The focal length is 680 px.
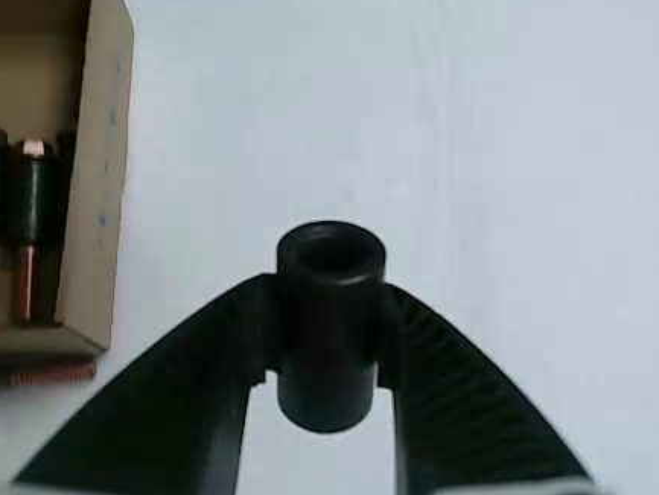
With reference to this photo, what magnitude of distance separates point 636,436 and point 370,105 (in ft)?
0.600

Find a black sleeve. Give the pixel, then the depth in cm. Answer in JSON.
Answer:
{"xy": [332, 331], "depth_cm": 13.0}

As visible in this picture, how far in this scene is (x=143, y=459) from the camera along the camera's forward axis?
0.294 ft

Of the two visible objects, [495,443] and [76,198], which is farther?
[76,198]

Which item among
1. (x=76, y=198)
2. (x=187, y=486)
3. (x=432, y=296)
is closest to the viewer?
(x=187, y=486)

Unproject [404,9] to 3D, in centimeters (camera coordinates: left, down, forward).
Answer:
(-3.8, -12.0, 34.0)

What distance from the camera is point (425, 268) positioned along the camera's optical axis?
30.0cm

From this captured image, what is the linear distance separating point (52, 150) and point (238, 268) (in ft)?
0.321

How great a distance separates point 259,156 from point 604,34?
0.603 ft

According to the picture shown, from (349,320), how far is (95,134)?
181mm

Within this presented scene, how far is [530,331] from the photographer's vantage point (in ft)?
0.957

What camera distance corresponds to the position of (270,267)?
0.985 ft

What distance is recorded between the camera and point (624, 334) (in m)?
0.292

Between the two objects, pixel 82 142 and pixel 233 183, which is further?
pixel 233 183

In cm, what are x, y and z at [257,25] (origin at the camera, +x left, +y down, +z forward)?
(3.6, -11.1, 33.7)

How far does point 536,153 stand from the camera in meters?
0.317

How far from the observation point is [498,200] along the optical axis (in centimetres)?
31.0

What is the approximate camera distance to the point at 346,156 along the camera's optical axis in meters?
0.316
